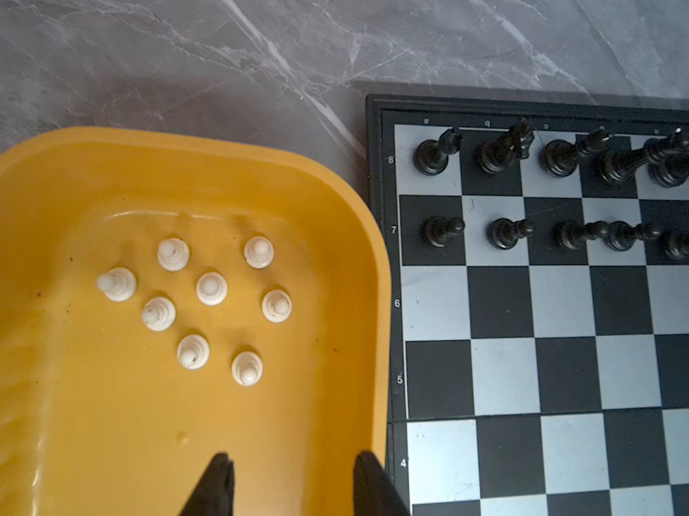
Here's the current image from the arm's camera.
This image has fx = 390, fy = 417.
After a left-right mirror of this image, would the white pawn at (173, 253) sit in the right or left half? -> right
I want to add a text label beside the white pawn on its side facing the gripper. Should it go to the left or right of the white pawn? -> right
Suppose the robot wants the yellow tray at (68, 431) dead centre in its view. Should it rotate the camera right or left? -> left
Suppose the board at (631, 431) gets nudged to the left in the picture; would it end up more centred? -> yes
